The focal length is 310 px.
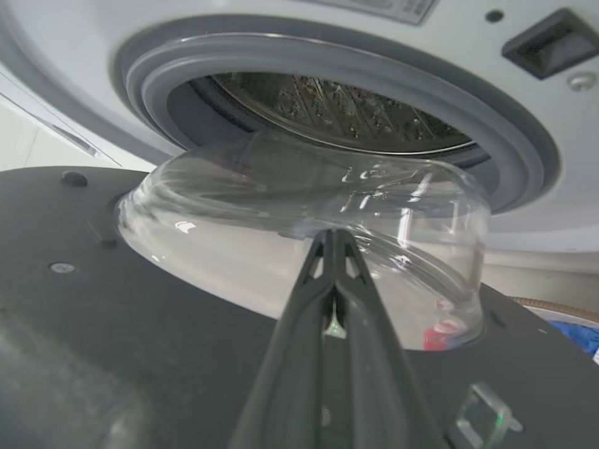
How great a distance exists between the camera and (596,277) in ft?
1.25

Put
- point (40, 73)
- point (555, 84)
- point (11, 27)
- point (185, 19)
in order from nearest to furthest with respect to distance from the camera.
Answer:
1. point (555, 84)
2. point (185, 19)
3. point (11, 27)
4. point (40, 73)

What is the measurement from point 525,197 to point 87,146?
44.0 cm

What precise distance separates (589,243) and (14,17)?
41.8 centimetres

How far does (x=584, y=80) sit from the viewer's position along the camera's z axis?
0.316 feet

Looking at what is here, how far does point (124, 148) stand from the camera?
354mm

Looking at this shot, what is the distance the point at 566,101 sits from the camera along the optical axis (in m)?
0.11

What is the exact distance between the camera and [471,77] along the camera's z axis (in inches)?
4.57

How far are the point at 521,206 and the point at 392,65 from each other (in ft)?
0.64

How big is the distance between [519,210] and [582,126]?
0.487 ft

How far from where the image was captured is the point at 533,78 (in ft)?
0.34

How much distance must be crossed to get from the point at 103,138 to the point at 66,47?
173mm

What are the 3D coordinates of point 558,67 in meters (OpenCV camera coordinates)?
(0.089, -0.054, 0.095)

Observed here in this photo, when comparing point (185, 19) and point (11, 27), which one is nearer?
point (185, 19)

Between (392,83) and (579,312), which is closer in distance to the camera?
(392,83)

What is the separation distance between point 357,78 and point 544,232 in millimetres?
270

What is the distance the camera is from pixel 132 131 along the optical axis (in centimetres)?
32.0

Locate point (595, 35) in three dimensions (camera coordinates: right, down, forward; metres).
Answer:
(0.086, -0.055, 0.078)

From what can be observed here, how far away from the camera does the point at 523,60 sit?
0.10m

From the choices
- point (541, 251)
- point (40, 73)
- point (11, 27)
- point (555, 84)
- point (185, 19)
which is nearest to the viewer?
point (555, 84)

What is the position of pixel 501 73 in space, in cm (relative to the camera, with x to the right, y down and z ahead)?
(7.6, -5.7, 10.8)

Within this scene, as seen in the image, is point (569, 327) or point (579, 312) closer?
point (579, 312)

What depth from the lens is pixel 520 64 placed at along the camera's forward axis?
10.0 cm
